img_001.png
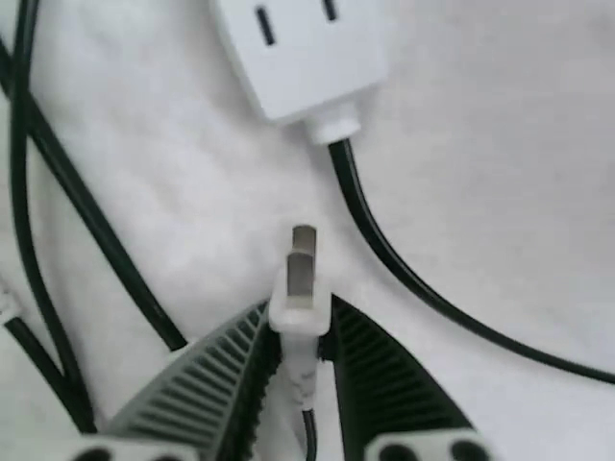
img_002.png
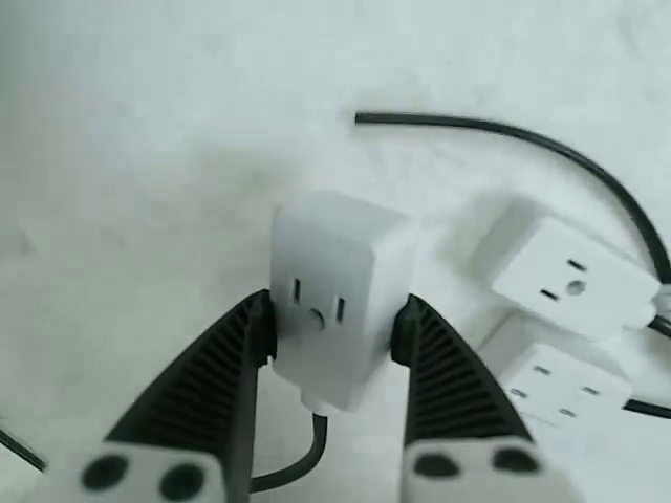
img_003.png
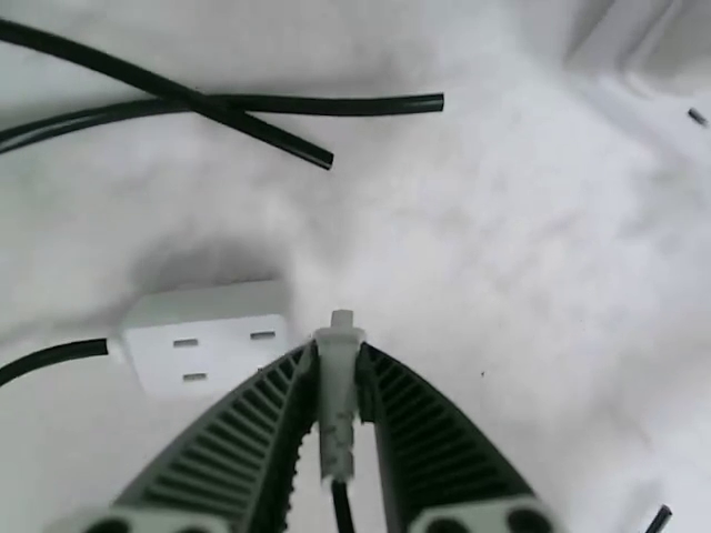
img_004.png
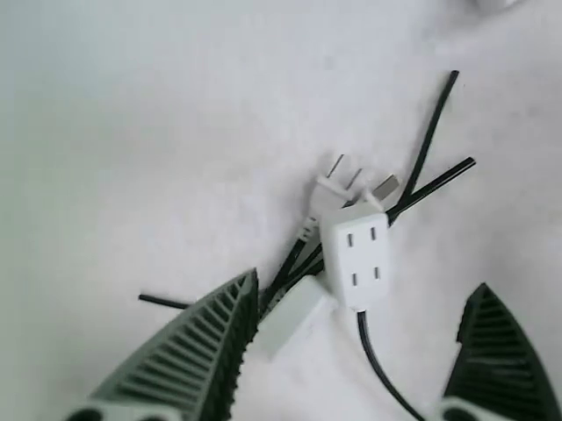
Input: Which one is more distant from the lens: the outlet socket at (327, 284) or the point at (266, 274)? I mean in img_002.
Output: the point at (266, 274)
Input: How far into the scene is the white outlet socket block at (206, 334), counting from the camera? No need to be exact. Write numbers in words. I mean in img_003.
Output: one hundred forty-seven millimetres
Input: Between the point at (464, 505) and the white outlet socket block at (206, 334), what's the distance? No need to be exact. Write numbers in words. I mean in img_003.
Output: ninety-three millimetres
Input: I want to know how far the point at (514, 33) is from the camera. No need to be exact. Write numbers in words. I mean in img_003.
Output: one hundred forty-three millimetres
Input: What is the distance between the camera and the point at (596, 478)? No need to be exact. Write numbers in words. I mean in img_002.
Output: two hundred five millimetres
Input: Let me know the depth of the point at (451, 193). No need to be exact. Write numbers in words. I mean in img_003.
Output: one hundred fifty-nine millimetres
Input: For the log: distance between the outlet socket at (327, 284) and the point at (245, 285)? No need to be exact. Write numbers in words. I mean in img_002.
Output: sixty-six millimetres
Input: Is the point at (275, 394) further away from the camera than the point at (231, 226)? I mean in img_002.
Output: yes
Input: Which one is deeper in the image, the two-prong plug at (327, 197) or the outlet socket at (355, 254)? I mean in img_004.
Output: the two-prong plug
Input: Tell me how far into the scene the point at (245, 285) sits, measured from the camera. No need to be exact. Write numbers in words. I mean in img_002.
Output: one hundred seventy-four millimetres
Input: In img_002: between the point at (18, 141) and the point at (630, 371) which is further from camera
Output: the point at (630, 371)
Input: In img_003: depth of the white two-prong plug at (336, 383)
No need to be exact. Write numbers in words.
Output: one hundred twenty-four millimetres
